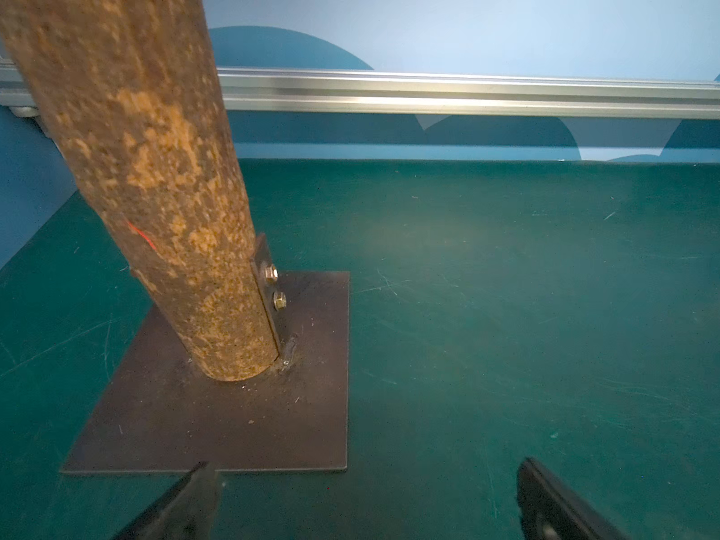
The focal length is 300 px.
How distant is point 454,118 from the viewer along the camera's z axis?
0.387m

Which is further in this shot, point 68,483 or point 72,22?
point 68,483

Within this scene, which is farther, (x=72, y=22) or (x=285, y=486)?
(x=285, y=486)

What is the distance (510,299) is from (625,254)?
134 mm

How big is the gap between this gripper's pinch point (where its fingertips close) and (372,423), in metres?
0.077

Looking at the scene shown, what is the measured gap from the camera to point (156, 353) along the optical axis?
0.627 ft

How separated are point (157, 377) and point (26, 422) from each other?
6.4 cm

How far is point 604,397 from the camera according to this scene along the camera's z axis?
0.583 ft

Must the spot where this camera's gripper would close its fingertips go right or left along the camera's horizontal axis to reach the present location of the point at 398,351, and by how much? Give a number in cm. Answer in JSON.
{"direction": "right", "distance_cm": 2.3}

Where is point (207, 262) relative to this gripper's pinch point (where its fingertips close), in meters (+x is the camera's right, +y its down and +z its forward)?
(-0.060, -0.058, 0.024)

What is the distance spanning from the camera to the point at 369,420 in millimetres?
166

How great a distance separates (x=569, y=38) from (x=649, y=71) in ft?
0.373

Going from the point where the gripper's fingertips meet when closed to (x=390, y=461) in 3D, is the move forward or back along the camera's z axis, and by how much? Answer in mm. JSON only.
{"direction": "forward", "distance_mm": 60}

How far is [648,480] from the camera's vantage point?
0.485ft

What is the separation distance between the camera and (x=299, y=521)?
13.5 centimetres

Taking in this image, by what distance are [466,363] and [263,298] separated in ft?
0.432

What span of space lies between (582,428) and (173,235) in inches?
8.74

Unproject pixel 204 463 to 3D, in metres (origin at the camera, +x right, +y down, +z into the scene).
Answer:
(-0.078, 0.091, 0.149)

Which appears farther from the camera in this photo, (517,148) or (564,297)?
(517,148)

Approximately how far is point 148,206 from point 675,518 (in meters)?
0.261

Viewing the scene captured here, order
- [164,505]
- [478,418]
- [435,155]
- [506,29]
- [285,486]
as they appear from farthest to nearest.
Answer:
[435,155] → [506,29] → [478,418] → [285,486] → [164,505]

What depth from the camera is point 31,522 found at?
13.4 centimetres

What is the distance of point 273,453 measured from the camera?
15.3 cm

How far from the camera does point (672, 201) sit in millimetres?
330

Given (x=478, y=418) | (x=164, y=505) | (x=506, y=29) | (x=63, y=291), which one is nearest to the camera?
(x=164, y=505)

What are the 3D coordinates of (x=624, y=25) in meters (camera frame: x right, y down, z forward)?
(0.287, -0.247, 0.334)

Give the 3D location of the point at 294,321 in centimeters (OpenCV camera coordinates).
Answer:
(-4.6, 3.4, 21.0)
